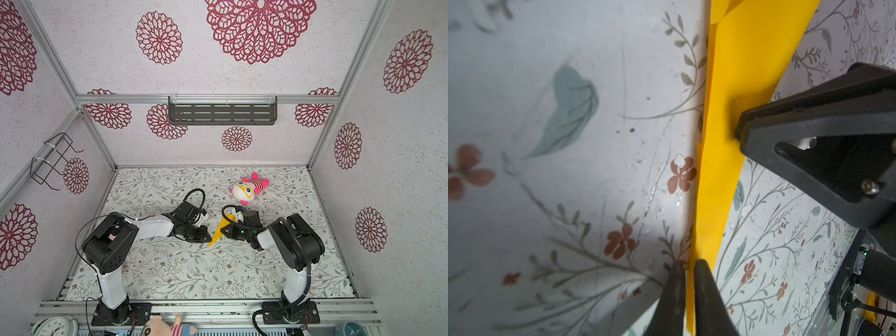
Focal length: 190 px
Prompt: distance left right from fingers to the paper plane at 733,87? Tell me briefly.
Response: 2.2 cm right, approximately.

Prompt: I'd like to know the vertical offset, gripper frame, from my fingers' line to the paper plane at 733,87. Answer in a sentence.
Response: You need 7.5 cm up.

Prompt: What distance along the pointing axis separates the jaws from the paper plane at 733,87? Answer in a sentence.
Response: I'd say 4.1 cm.

